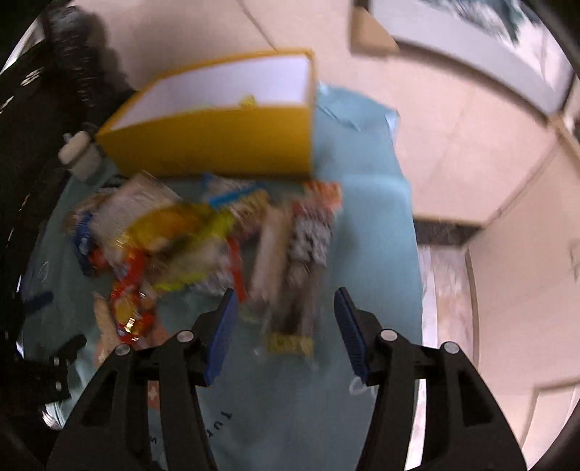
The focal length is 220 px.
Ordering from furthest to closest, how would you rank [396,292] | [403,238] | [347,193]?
[347,193] → [403,238] → [396,292]

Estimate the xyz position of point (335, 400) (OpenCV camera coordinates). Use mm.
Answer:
(46, 155, 166)

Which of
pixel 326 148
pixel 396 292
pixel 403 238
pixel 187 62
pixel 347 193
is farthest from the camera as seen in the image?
pixel 187 62

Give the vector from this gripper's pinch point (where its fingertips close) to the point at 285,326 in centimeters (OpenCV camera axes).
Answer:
(-0.3, 4.1, 5.4)

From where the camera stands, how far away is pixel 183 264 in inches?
7.28

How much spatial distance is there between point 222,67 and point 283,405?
0.517 metres

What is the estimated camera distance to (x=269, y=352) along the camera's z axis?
19.6cm

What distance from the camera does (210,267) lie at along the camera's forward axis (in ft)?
0.583

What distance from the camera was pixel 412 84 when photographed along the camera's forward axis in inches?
13.93

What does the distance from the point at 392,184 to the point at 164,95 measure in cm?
47.1

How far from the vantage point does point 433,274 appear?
3.098 feet

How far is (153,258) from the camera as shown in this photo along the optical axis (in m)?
0.200

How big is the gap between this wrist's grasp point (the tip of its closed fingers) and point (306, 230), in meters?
0.097

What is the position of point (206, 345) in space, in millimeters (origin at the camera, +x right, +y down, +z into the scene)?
(-30, 41, 73)

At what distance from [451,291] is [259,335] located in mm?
1118

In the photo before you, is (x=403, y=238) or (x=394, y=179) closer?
(x=403, y=238)

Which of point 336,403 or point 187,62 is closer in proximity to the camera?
point 336,403

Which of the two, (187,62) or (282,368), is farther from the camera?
(187,62)

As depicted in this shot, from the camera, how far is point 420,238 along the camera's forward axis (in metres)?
0.974

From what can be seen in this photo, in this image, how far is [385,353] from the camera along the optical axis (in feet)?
0.222

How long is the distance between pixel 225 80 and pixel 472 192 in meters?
0.876

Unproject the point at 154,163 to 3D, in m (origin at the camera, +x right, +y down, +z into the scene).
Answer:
(-0.190, -0.106, 0.267)

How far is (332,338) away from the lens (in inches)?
7.70

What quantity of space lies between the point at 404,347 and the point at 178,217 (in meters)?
0.214

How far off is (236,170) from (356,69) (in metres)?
0.355

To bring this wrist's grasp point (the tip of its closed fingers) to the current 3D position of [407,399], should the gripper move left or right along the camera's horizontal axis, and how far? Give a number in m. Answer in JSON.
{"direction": "right", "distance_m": 0.033}

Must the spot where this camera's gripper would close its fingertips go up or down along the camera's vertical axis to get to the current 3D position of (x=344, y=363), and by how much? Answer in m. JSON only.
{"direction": "down", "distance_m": 0.084}
